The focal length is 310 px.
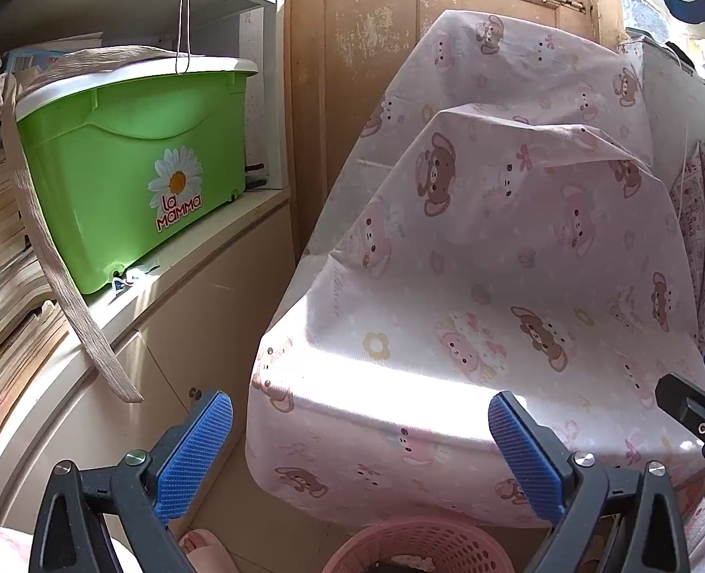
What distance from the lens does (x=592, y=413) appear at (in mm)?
190

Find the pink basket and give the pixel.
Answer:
(418, 567)

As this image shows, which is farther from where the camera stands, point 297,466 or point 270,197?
point 270,197

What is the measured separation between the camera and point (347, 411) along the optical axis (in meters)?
0.214

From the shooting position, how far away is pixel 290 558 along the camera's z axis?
0.384 metres

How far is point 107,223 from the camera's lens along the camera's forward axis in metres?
0.286

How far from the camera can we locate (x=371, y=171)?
39.1 centimetres

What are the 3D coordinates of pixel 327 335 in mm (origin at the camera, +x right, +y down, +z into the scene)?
(-23, 45, 278)

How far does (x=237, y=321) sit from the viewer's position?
531mm

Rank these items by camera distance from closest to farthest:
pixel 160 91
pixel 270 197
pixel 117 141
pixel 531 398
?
pixel 531 398, pixel 117 141, pixel 160 91, pixel 270 197

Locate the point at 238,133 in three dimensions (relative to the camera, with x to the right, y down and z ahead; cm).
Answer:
(-21.3, -28.8, 49.6)

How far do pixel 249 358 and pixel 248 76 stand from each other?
1.822 ft

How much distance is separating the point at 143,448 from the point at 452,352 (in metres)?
0.425

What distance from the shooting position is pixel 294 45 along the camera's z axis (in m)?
0.571

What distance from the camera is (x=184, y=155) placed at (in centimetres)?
38.0

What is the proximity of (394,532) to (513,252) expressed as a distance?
0.394 metres

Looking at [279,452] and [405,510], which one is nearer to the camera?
[279,452]

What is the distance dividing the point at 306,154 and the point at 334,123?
0.111 metres
